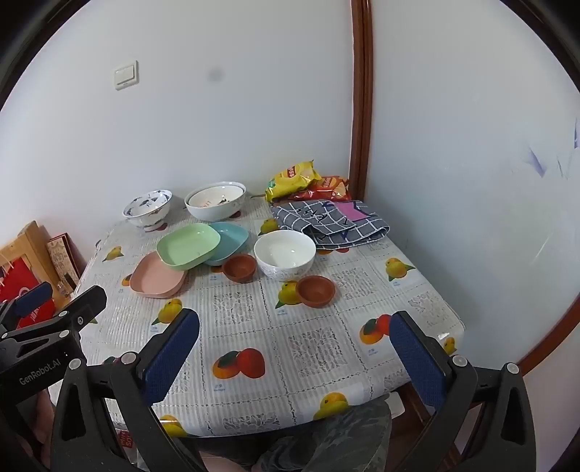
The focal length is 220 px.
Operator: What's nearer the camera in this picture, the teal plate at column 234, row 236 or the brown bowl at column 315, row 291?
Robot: The brown bowl is nearer.
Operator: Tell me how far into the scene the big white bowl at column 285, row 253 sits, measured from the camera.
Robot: About 48 centimeters.
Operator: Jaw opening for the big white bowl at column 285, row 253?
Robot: About 12 centimeters, judging by the image.
